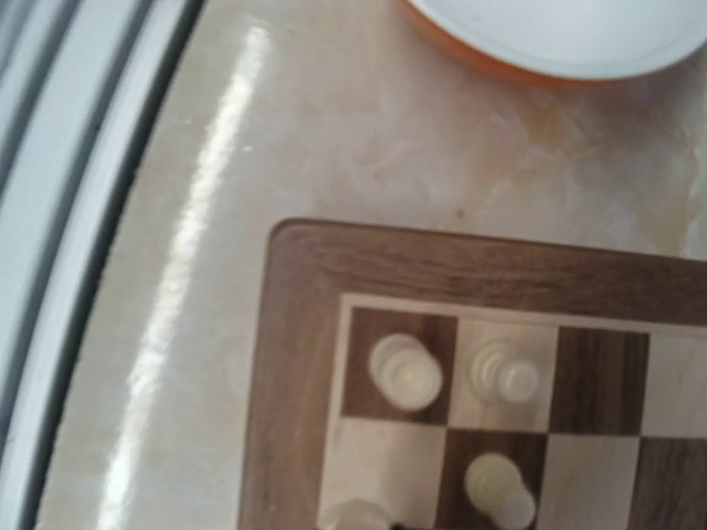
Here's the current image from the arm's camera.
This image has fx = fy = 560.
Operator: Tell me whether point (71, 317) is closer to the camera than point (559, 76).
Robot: no
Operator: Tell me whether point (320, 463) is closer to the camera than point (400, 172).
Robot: yes
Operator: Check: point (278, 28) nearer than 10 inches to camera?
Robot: yes
